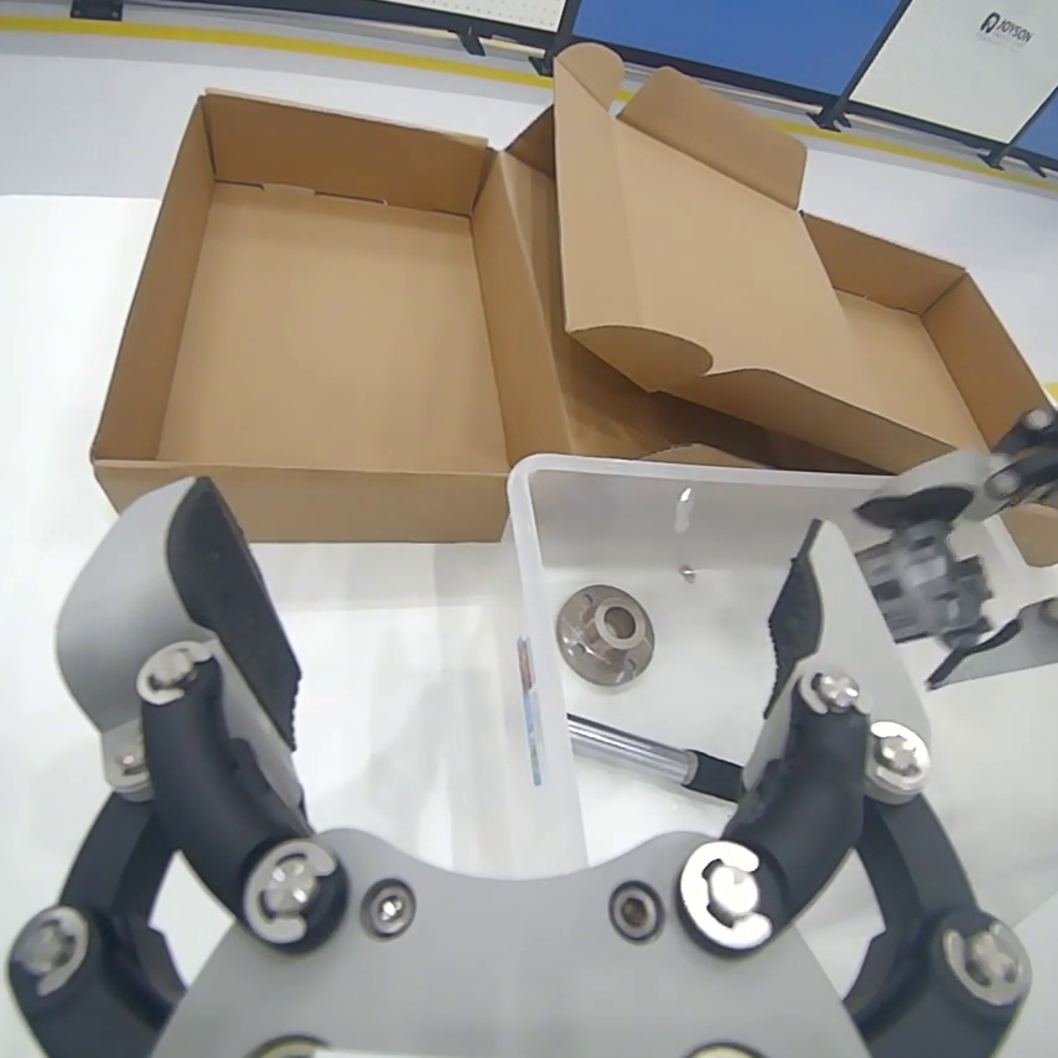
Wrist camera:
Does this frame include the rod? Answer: Yes.
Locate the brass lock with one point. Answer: No brass lock visible.
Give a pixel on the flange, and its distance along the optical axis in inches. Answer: x=605, y=633, 12.7 inches
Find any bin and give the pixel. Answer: x=545, y=483
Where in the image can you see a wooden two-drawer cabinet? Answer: No wooden two-drawer cabinet in view.
